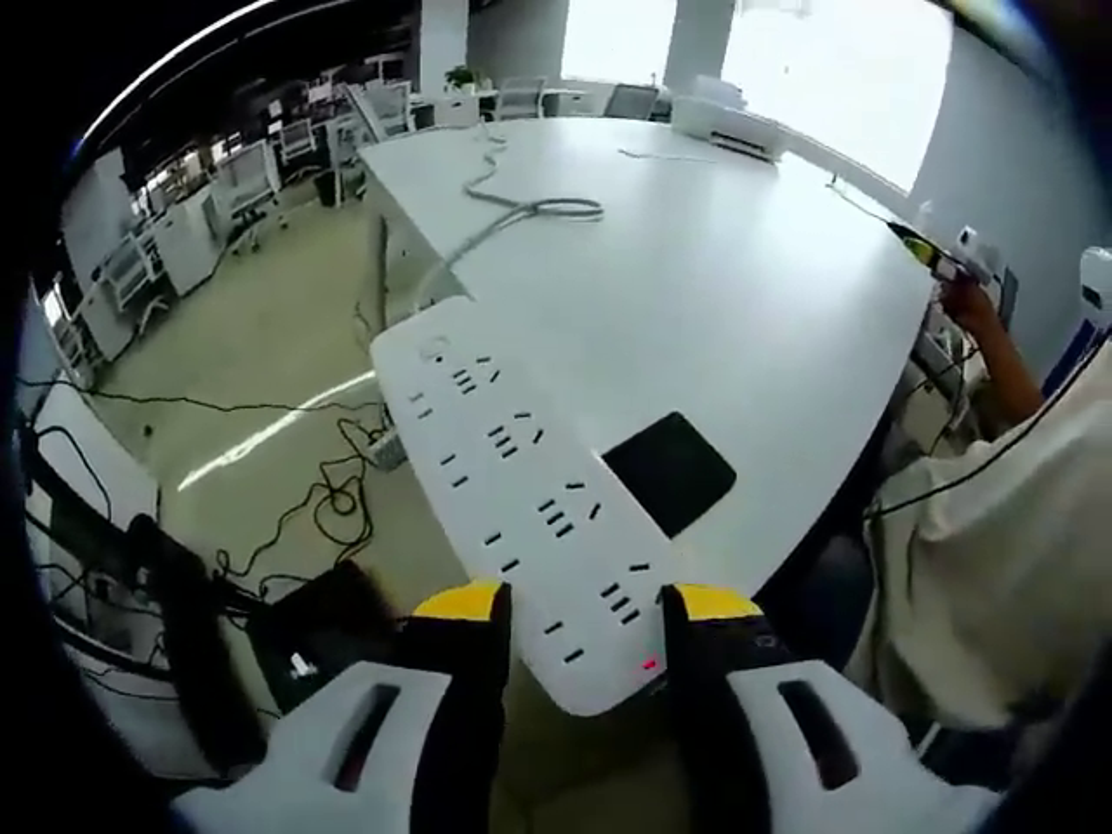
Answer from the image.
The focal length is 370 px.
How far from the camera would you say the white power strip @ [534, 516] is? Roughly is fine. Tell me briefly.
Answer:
Estimated at 139 millimetres.
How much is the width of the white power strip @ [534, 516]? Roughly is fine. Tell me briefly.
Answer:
70 millimetres or so.
